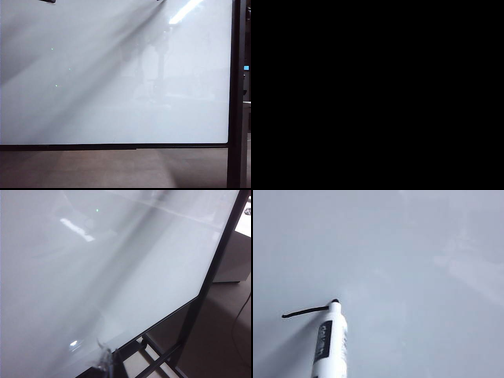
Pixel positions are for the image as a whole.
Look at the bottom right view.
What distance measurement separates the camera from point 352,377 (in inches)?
7.84

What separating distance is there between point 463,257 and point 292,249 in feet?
0.33

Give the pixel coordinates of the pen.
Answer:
(326, 374)

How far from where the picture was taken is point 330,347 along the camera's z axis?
0.13 meters

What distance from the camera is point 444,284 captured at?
0.19 meters

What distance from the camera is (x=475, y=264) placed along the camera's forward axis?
18.6 cm

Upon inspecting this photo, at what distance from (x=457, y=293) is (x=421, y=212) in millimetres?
53

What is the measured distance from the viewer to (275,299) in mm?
187

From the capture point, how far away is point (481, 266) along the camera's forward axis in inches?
7.33

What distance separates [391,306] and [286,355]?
0.244 ft

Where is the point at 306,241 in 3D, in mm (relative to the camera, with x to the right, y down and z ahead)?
(-42, -25, 181)

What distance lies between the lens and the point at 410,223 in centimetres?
18.1

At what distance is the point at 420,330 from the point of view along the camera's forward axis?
0.639 feet

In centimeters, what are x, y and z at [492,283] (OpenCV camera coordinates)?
(6.6, 0.0, 18.8)

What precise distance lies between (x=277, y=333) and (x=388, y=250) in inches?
3.43
